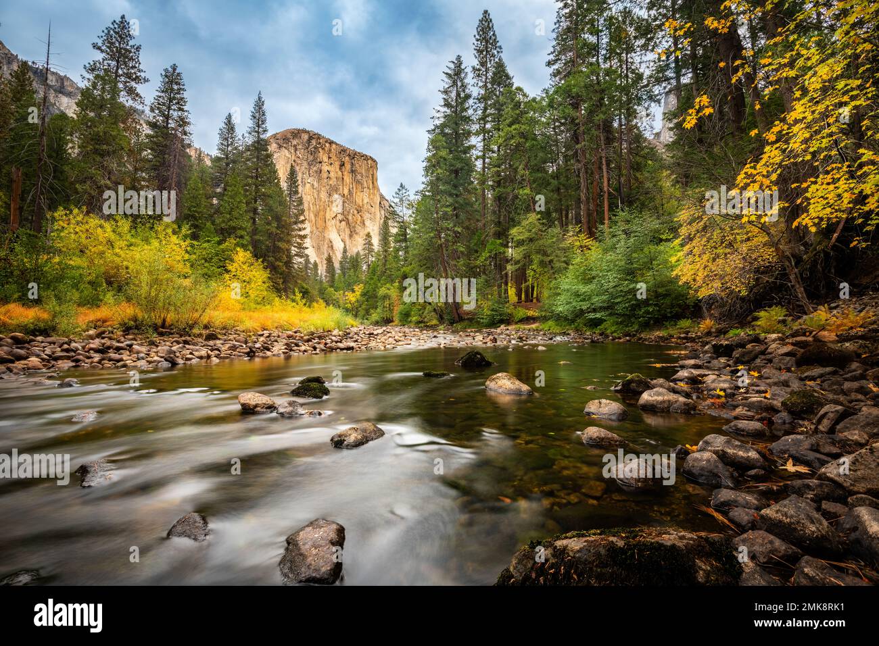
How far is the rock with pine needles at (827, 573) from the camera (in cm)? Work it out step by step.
Edge pixels: (793, 584), (871, 584)
True size: about 35.9 cm
Apparent size = 871 - 793 = 78 px
Focal length: about 340 px
Depth = focal length * true size / apparent size = 340 * 35.9 / 78 = 156.5 cm
